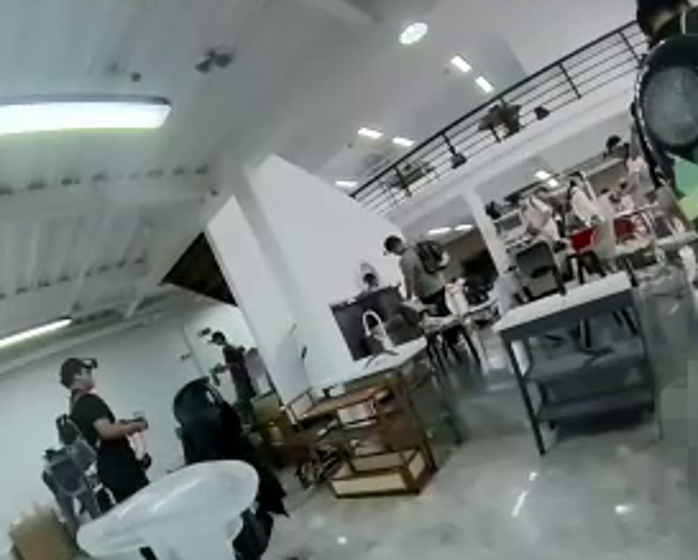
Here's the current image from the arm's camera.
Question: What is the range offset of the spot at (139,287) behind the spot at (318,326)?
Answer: 1.34m.

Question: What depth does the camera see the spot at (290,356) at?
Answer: 3.79m.

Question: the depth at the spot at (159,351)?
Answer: 4.98m.

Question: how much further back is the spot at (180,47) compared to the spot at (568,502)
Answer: 0.65m.

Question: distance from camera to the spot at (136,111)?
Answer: 1.89m.

